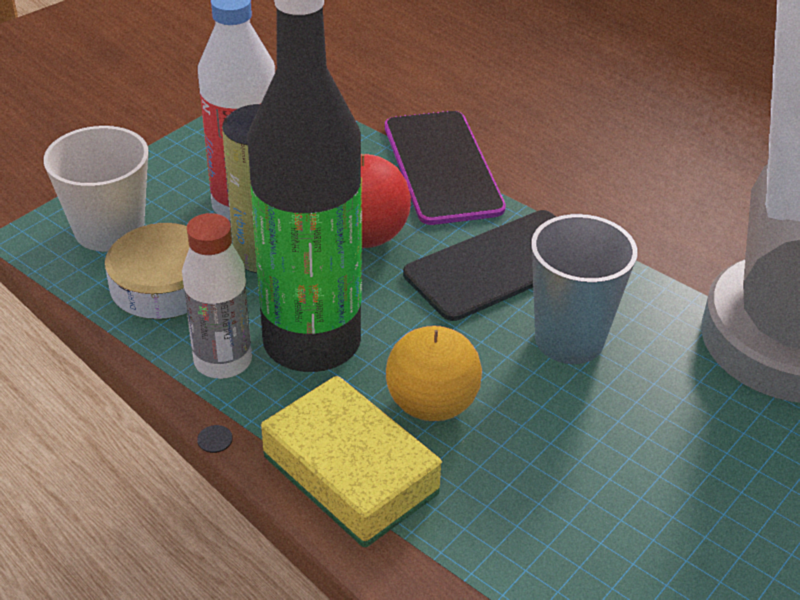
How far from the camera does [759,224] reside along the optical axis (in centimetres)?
85.7

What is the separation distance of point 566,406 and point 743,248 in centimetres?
25.1

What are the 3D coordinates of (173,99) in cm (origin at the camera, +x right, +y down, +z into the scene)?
(-22.0, -19.5, 117.5)

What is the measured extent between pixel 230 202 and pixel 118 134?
128mm

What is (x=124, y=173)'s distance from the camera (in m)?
1.020

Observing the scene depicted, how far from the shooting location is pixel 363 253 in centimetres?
100.7

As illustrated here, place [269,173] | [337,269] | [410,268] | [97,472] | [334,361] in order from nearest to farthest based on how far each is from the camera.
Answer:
[269,173], [337,269], [334,361], [410,268], [97,472]

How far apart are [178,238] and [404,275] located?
0.183 metres

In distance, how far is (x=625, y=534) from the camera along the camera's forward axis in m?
0.798

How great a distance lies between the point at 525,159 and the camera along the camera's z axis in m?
1.113

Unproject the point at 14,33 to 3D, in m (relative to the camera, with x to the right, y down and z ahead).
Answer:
(-0.402, -0.278, 1.262)

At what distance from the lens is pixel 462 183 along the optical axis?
1.069 m

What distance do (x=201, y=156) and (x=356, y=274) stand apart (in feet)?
0.990

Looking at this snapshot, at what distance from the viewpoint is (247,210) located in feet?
3.078

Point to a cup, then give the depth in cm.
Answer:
(103,201), 95.7 cm

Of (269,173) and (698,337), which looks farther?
(698,337)

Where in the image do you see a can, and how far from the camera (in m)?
(149, 271), 0.931 m

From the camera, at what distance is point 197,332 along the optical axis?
871mm

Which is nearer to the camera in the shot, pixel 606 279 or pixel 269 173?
pixel 269 173
